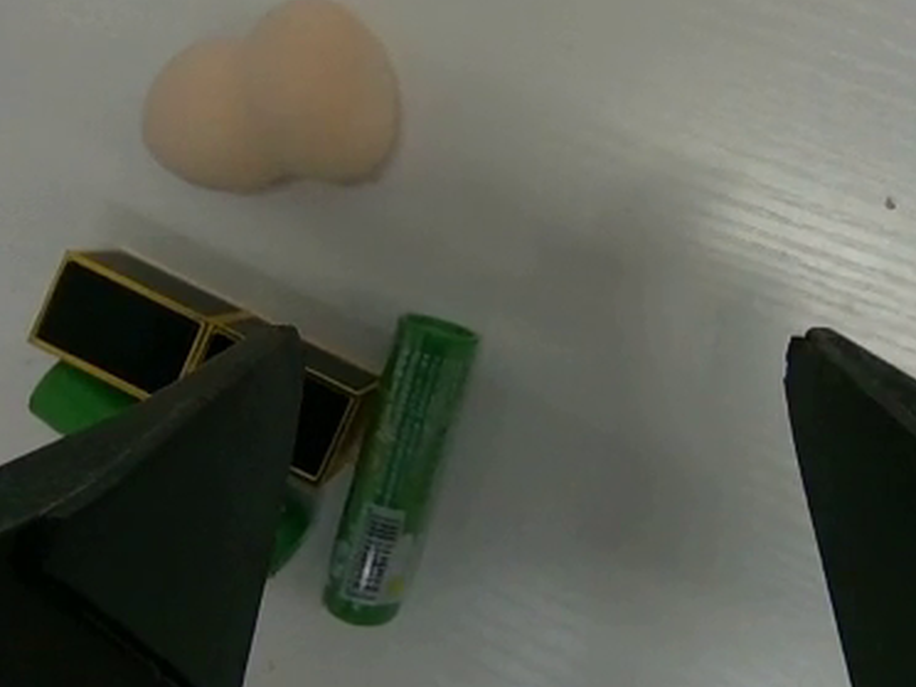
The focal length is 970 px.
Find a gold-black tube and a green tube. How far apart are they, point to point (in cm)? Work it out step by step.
Gold-black tube: at (161, 333), depth ~ 20.9 cm
Green tube: at (402, 469), depth ~ 20.9 cm
Difference in the image plane ~ 6.0 cm
Depth difference = 20.9 - 20.9 = 0.0 cm
Distance = sqrt(difference in the image plane**2 + depth difference**2) = sqrt(6.0**2 + 0.0**2) = 6.0 cm
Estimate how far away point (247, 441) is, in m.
0.124
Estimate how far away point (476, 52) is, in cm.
22.6
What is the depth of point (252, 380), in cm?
12.6
